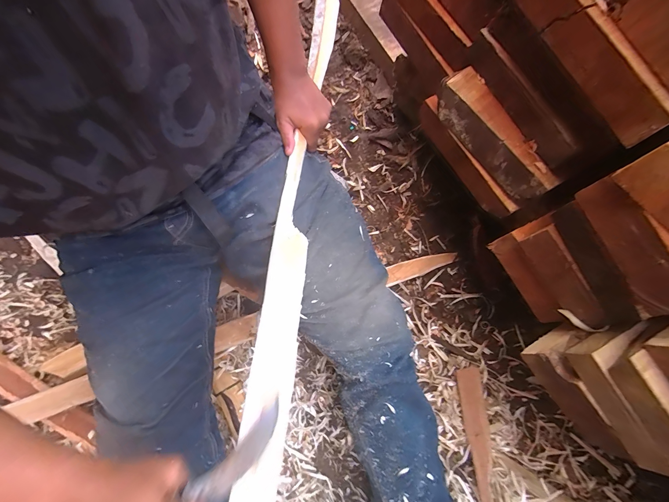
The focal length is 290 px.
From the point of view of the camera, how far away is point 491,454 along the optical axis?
1.738 feet

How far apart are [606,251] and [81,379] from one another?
0.808 meters

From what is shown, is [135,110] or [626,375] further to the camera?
[626,375]

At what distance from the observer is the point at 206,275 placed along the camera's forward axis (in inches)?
17.77

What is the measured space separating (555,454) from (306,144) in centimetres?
72.3

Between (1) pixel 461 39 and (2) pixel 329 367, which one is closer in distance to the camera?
(1) pixel 461 39

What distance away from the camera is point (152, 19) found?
20.2 centimetres

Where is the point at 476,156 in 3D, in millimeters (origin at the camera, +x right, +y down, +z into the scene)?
(195, -130, 399)

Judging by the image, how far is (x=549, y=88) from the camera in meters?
0.312

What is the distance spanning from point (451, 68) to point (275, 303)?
0.413 metres

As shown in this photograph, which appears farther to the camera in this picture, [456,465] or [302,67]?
[456,465]

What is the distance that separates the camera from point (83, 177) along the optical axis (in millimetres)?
256

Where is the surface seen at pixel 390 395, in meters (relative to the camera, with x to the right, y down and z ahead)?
(0.077, 0.199, 0.401)

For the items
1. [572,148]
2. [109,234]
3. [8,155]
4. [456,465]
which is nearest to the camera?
[8,155]

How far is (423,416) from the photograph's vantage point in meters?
0.425

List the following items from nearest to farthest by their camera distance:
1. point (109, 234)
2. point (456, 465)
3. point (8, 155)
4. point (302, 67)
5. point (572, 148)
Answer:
point (8, 155) < point (572, 148) < point (109, 234) < point (302, 67) < point (456, 465)

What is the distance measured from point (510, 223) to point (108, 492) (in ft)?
2.098

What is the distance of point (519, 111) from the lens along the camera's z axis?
35.5cm

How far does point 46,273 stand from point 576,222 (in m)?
0.966

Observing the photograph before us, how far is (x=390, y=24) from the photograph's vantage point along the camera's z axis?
0.481 meters

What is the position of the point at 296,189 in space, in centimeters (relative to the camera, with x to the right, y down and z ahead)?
(-5.3, -8.6, 41.0)

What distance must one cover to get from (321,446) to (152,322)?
38.4 cm

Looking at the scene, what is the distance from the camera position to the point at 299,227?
15.48 inches
